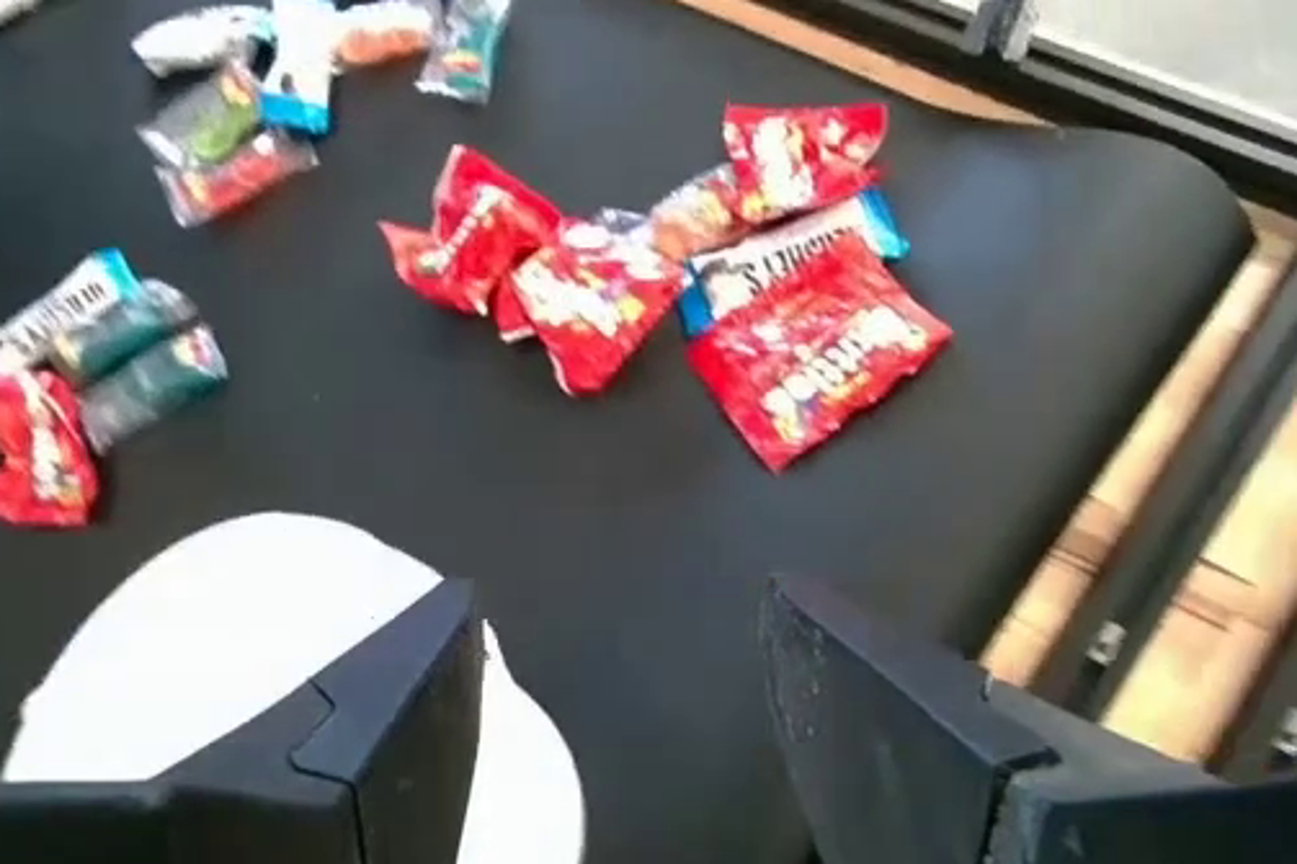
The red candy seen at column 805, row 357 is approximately 8.3cm in width.
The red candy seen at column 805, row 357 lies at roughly 32.0cm from the camera.
